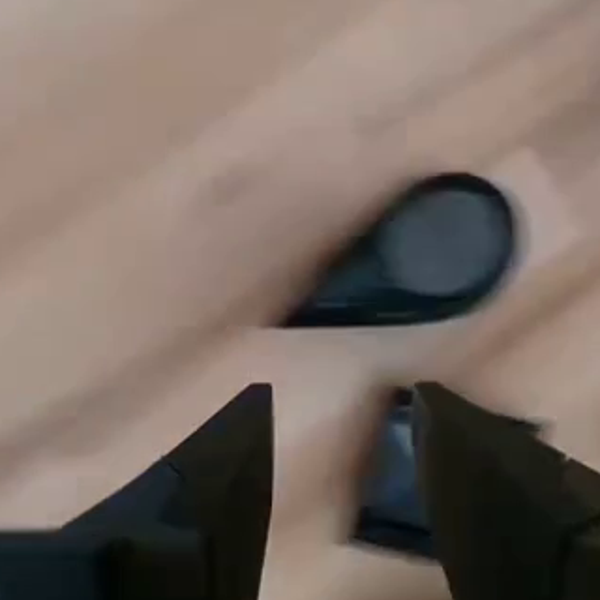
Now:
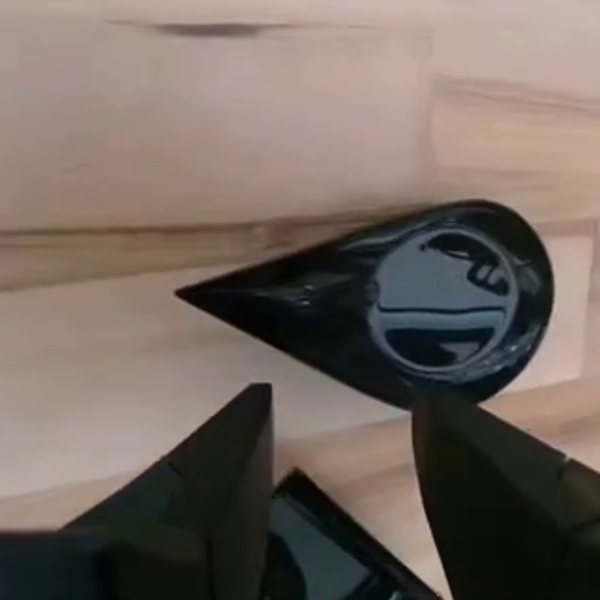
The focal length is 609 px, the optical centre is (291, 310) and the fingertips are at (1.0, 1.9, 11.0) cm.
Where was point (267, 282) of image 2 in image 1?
[329, 288]
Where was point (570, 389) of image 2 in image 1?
[586, 245]
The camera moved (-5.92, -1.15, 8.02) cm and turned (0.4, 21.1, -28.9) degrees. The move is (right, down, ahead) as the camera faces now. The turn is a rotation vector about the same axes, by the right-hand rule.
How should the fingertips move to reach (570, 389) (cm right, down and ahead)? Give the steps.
Match in image 1: (586, 245)
Lens distortion: small
With the camera's turn undone = (586, 245) rotated by (-0.4, -21.1, 28.9) degrees = (344, 339)
Disparity in x = 344 - 570 = -226 px
Pixels from centre = 344 - 291 = 53 px
Depth = (focal length * move right - pixels from centre * move ahead) / disparity = (609 * (-5.92) - 53 * 8.02) / (-226) = (-3605.28 - 425.06) / (-226) = -4030.34 / (-226) = 17.8 cm
Right of the camera = (x - centre x) * depth / focal length = (570 - 291) * 17.8 / 609 = 8.2 cm
Down from the camera = (y - centre y) * depth / focal length = (389 - 310) * 17.8 / 609 = 2.3 cm
Offset = (right, down, depth) - fingertips = (8.2, 2.3, 17.8) - (1.0, 1.9, 11.0) = (7.2, 0.4, 6.8) cm
Between the fingers? no
